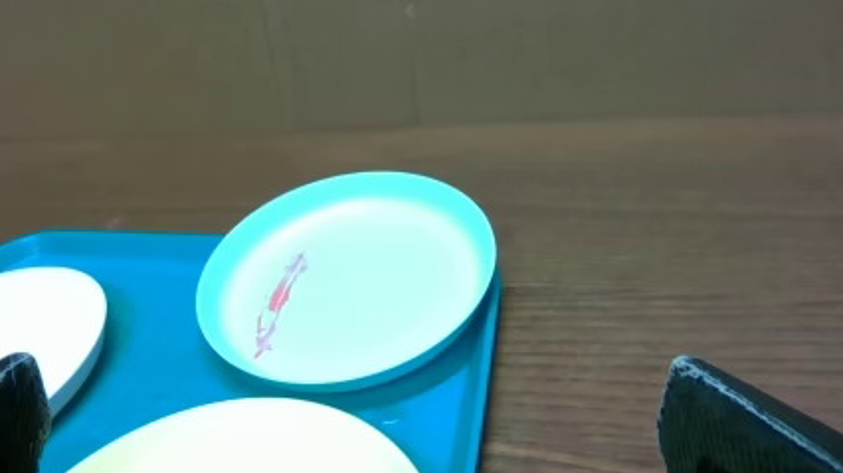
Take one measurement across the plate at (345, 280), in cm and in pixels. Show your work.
Actual size ≈ 18.2 cm
Edge pixels: (199, 319), (495, 245)
Apparent size = √((495 − 199)² + (319 − 245)²) = 305 px
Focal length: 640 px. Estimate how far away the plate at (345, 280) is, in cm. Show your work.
Depth = focal length × actual size ÷ apparent size = 640 × 18.2 ÷ 305 = 38.2 cm
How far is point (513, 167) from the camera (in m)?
0.538
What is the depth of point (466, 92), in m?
0.625
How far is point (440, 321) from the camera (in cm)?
36.1
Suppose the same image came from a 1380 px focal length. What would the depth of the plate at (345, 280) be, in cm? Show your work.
Depth = focal length × actual size ÷ apparent size = 1380 × 18.2 ÷ 305 = 82.3 cm
